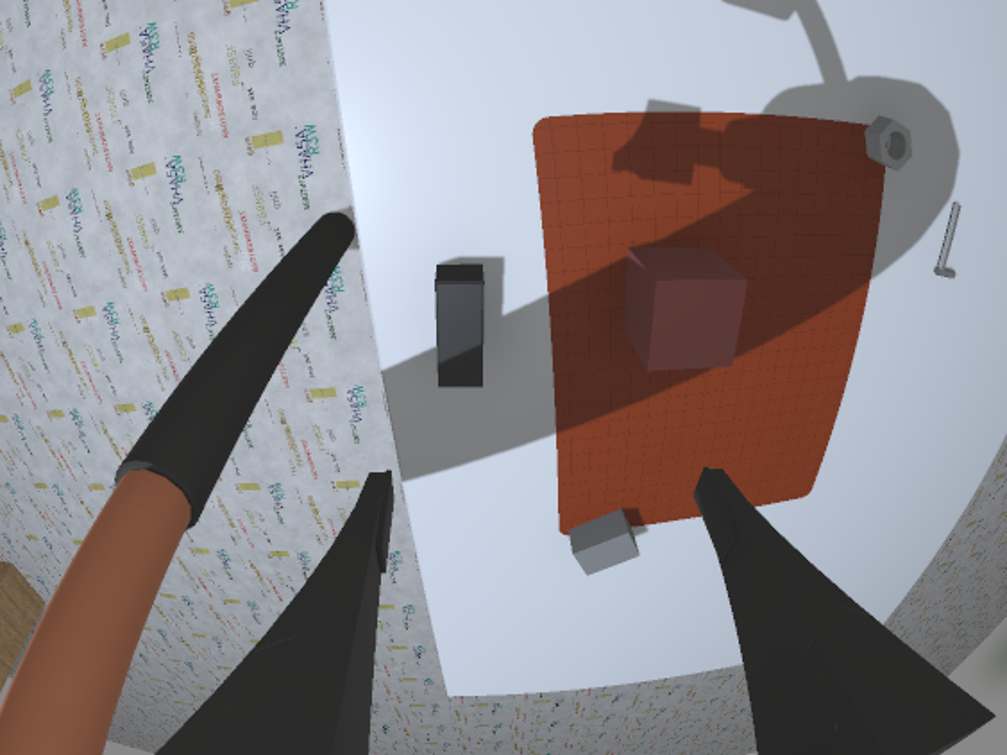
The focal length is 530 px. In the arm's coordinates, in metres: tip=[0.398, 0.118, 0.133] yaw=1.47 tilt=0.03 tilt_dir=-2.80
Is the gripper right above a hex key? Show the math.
Hex key: pixel (948, 244)
Going straight down, the gripper lands at: (497, 222)
Offset right in the image ≈ 0.371 m
Offset up in the image ≈ 0.033 m, after correcting for the viewing angle (in raw pixels, the point is below the landing spot)
Image right, in the arm's axes = (cos(yaw), sin(yaw)) = (cos(1.47), sin(1.47)) = (0.101, 0.995)
Image up, in the arm's axes = (-sin(yaw), cos(yaw)) = (-0.995, 0.101)
Move = offset right * image right + offset up * image up = 0.371 * (0.101, 0.995) + 0.033 * (-0.995, 0.101) = (0.005, 0.372) m
Goal = tip + move = (0.398, 0.118) + (0.005, 0.372) = (0.403, 0.490) m
Distance to move = sqrt(0.005^2 + 0.372^2) = 0.372 m
Lined up (within 0.02 m)? 0.372 >= 0.02, so no
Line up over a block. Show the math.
Block: pixel (460, 324)
Going straight down, the gripper lands at: (497, 222)
Offset right in the image ≈ -0.022 m
Offset up in the image ≈ -0.054 m
Image right, in the arm's axes = (cos(yaw), sin(yaw)) = (cos(1.47), sin(1.47)) = (0.101, 0.995)
Image up, in the arm's axes = (-sin(yaw), cos(yaw)) = (-0.995, 0.101)
Move = offset right * image right + offset up * image up = -0.022 * (0.101, 0.995) + (-0.054) * (-0.995, 0.101) = (0.052, -0.027) m
Goal = tip + move = (0.398, 0.118) + (0.052, -0.027) = (0.450, 0.091) m
Distance to move = sqrt(0.052^2 + (-0.027)^2) = 0.059 m
Lined up already (within 0.02 m)? 0.059 >= 0.02, so no
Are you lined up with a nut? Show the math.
Nut: pixel (896, 142)
Going straight down, the gripper lands at: (497, 222)
Offset right in the image ≈ 0.281 m
Offset up in the image ≈ 0.097 m
Image right, in the arm's axes = (cos(yaw), sin(yaw)) = (cos(1.47), sin(1.47)) = (0.101, 0.995)
Image up, in the arm's axes = (-sin(yaw), cos(yaw)) = (-0.995, 0.101)
Move = offset right * image right + offset up * image up = 0.281 * (0.101, 0.995) + 0.097 * (-0.995, 0.101) = (-0.068, 0.289) m
Goal = tip + move = (0.398, 0.118) + (-0.068, 0.289) = (0.330, 0.407) m
Distance to move = sqrt((-0.068)^2 + 0.289^2) = 0.297 m
Lined up (within 0.02 m)? 0.297 >= 0.02, so no
